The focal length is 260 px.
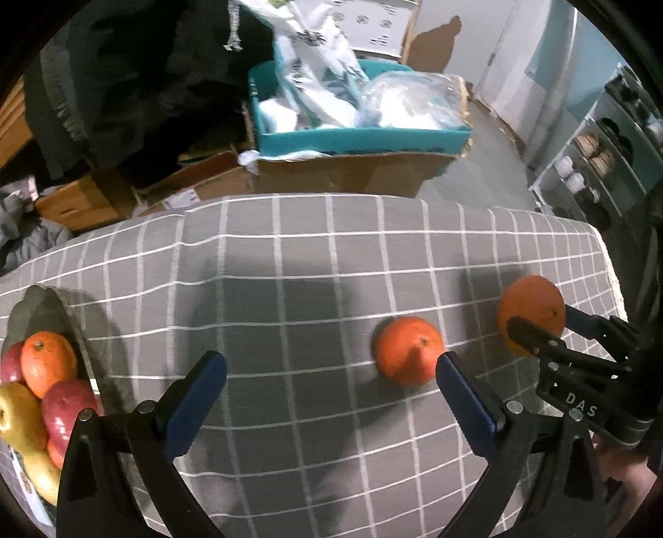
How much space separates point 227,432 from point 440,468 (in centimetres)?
15.7

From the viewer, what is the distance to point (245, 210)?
0.181 m

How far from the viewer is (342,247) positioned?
190mm

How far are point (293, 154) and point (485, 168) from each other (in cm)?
98.9

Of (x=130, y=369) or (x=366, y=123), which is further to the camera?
(x=366, y=123)

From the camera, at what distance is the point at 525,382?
17.7 cm

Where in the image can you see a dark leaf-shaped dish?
[39, 302]

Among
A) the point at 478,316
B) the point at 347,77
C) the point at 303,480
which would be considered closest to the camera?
the point at 303,480

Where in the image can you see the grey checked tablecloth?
(315, 256)

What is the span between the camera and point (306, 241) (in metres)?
0.186

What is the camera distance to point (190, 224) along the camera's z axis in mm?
173

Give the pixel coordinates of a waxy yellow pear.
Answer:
(18,417)

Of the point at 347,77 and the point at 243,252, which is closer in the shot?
the point at 243,252

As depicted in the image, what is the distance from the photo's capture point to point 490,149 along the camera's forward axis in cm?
97.1

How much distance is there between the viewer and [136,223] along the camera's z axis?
0.564 ft

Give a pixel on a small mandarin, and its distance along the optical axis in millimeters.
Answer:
[408,349], 137 millimeters

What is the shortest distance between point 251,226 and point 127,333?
0.132 metres

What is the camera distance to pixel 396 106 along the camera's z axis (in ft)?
1.069

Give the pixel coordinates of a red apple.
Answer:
[68,407]

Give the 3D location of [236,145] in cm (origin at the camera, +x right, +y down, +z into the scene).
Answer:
(-23.0, -33.2, 53.7)

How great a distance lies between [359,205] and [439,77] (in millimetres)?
292

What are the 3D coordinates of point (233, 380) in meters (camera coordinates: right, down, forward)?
(-0.058, 0.061, 0.137)
